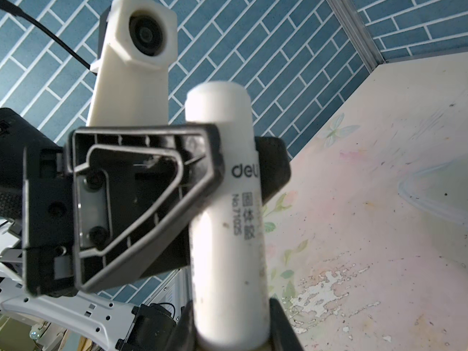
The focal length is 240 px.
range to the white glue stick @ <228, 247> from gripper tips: 3.8 centimeters
